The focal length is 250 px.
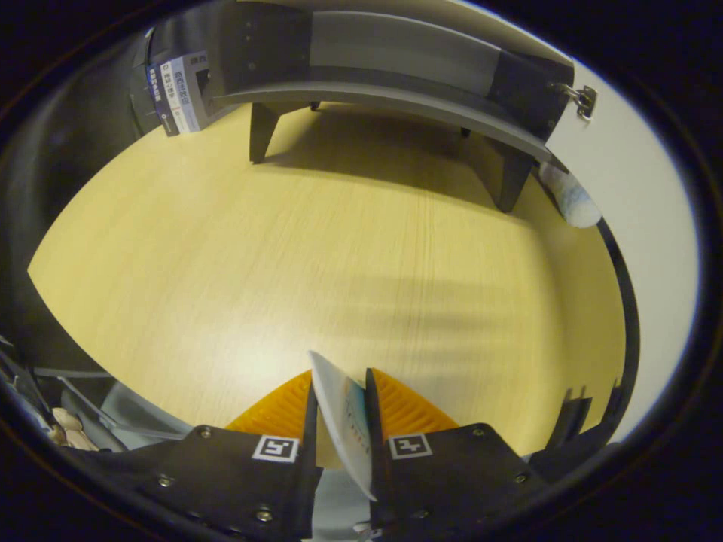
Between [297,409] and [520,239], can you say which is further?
[520,239]

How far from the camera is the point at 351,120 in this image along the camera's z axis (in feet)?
1.156

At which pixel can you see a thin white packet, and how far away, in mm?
[343, 421], 90 mm

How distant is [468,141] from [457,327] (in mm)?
377

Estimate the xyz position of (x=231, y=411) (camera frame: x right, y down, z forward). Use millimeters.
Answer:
(-93, 117, 133)

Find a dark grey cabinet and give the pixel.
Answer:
(384, 68)

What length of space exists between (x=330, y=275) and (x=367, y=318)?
1.96 inches

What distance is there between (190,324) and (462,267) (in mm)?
245

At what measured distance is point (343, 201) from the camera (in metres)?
0.241

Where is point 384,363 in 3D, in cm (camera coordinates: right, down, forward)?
(1.7, 7.6, 16.5)

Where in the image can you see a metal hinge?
(584, 98)

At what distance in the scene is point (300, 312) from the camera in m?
0.180

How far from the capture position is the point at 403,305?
0.189 m

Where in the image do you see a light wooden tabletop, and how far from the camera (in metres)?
(324, 255), 0.207 metres

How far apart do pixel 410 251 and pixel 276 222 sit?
128mm

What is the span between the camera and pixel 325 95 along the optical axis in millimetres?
166

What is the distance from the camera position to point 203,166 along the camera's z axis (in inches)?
10.65

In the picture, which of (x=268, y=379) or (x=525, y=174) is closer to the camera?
(x=268, y=379)

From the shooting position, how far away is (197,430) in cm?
5.9

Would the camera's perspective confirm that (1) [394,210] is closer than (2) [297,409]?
No

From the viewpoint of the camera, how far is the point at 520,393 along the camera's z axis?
0.506 feet
